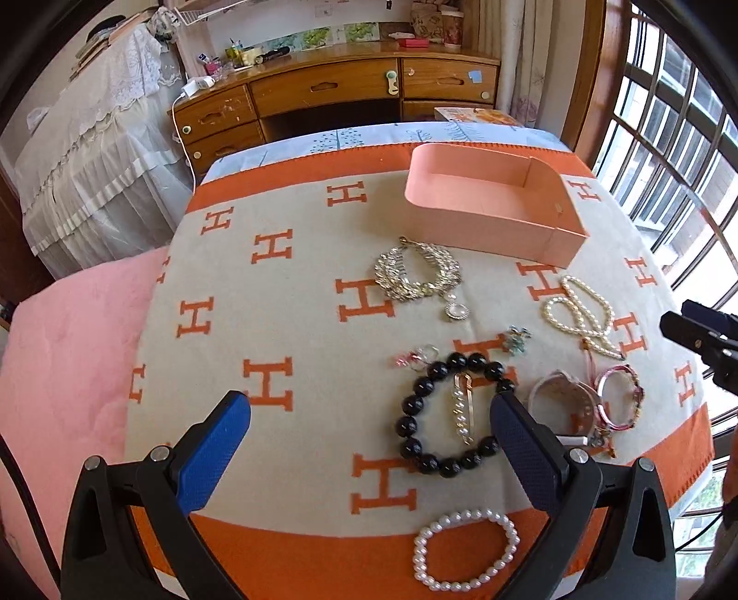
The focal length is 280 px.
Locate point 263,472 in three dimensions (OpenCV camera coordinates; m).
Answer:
(-0.078, 0.120, 0.180)

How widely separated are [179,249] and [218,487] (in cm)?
29.3

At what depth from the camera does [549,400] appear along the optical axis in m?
0.183

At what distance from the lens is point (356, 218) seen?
29.4cm

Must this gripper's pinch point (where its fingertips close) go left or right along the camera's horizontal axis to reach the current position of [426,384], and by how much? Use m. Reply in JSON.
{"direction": "right", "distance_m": 0.042}

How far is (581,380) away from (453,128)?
0.434 m

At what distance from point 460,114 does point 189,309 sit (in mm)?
820

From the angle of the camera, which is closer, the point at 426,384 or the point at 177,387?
the point at 426,384

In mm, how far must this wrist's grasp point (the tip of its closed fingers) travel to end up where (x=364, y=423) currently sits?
77

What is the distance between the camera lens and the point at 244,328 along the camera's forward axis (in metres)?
0.241

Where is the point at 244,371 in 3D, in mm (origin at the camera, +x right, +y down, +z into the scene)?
(-104, 49, 221)

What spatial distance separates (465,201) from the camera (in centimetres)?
29.3

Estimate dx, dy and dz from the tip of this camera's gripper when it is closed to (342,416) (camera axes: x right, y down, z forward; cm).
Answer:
(-1.8, 4.0, 6.7)

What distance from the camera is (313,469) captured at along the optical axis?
0.180 metres

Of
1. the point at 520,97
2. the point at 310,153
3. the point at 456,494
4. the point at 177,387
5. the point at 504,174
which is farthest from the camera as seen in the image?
the point at 520,97

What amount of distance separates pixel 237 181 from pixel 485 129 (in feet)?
1.413

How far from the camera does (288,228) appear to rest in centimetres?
29.8

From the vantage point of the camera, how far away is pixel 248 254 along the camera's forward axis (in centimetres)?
28.7

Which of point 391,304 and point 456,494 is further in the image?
point 391,304

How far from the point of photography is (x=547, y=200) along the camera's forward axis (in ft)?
0.887

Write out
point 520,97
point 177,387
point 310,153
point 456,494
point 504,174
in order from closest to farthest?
1. point 456,494
2. point 177,387
3. point 504,174
4. point 310,153
5. point 520,97

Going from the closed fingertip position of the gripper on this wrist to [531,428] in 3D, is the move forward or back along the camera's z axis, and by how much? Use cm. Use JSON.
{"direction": "back", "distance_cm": 5.2}

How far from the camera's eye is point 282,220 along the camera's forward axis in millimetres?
307

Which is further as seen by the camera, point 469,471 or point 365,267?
point 365,267

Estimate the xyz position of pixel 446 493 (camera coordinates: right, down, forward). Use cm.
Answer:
(5.5, 12.4, 16.3)

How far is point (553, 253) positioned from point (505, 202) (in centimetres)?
9.5

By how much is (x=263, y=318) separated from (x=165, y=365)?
0.394 ft
